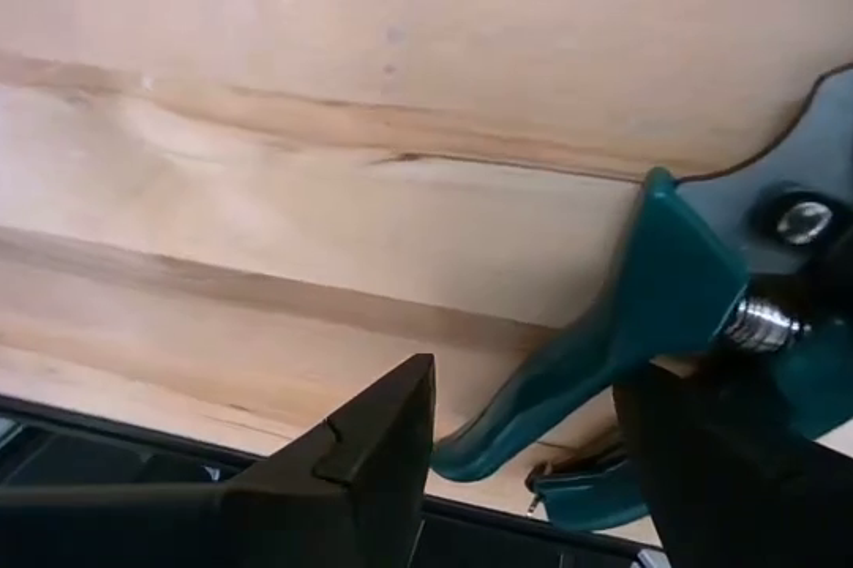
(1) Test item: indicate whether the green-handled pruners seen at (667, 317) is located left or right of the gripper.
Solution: right
